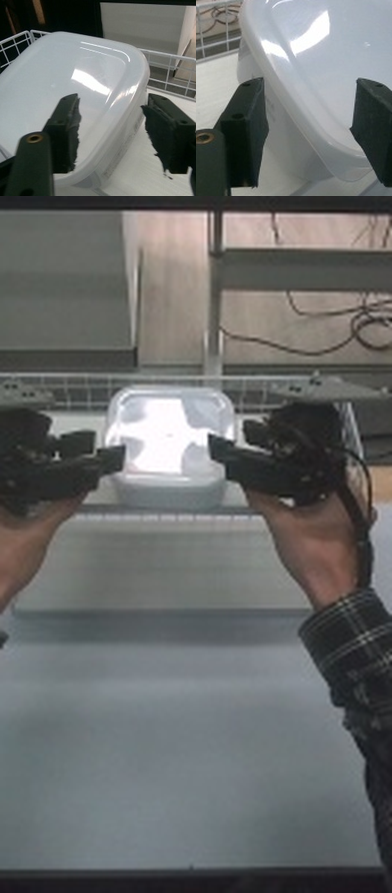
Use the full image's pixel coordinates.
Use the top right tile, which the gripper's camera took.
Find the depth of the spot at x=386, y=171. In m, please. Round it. 0.09 meters
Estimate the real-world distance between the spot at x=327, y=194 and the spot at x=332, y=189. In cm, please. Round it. 1 centimeter
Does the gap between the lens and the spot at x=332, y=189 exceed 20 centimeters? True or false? True
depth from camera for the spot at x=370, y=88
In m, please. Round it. 0.10 meters
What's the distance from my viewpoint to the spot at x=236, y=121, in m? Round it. 0.08 meters
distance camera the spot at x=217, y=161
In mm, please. 66 millimeters
